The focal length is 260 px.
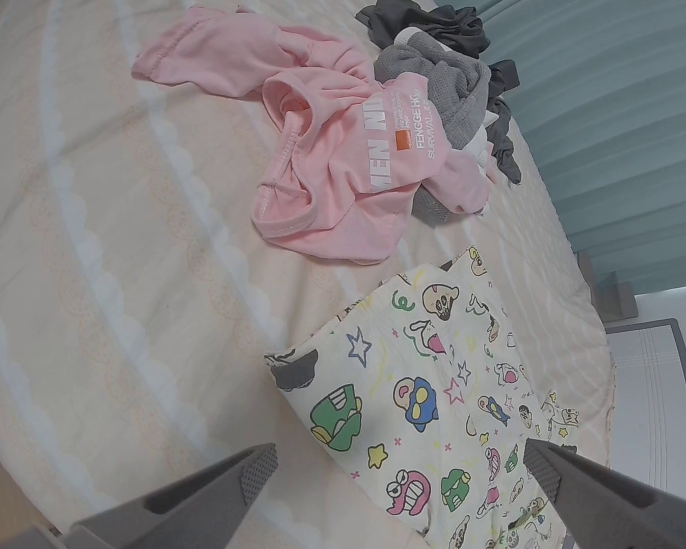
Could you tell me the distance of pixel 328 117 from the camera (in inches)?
8.29

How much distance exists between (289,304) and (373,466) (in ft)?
0.47

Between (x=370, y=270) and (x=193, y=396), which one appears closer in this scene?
(x=193, y=396)

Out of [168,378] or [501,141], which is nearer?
[168,378]

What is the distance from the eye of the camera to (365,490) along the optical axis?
0.17 m

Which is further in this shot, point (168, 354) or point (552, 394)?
point (552, 394)

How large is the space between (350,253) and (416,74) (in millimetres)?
198

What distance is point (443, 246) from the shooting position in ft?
1.01

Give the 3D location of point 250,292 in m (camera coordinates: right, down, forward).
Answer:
(-0.062, 0.011, 0.177)

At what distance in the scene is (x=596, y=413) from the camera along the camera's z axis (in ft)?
1.29

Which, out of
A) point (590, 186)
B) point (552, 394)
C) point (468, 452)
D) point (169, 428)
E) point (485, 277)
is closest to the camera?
point (169, 428)

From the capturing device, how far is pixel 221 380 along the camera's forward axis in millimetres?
149

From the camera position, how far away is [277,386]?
0.15 m

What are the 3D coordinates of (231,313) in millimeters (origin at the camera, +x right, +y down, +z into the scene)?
(-72, 23, 166)

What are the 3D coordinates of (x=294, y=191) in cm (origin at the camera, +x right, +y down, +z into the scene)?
(-3.7, -6.3, 20.3)

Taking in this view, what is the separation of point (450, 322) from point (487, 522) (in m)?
0.27

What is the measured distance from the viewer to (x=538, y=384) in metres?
0.38

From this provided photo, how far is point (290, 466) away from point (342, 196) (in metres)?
0.20

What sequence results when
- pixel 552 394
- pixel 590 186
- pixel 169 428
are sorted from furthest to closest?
pixel 590 186 → pixel 552 394 → pixel 169 428

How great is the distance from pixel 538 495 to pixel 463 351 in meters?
0.37

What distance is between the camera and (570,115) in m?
0.86

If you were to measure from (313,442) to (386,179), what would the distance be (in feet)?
0.69

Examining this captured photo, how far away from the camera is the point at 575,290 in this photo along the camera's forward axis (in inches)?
28.57
